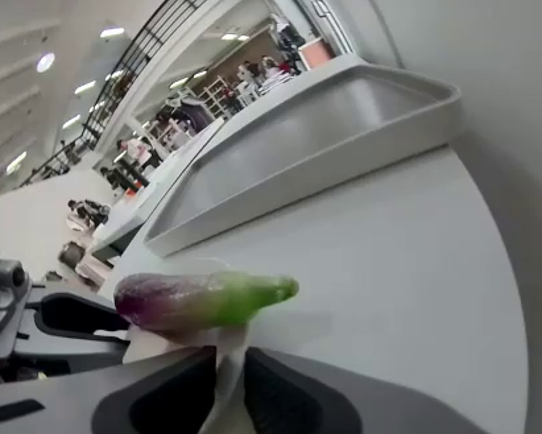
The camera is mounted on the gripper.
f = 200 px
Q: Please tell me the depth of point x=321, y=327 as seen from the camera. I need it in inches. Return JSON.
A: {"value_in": 3.5}
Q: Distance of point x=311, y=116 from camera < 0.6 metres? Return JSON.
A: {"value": true}
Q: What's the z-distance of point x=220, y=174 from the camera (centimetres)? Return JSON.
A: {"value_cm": 32.3}
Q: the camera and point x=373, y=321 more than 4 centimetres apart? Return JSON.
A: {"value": true}
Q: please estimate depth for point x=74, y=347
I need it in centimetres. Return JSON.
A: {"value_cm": 8.8}
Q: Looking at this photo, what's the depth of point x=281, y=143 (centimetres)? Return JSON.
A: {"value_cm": 27.1}
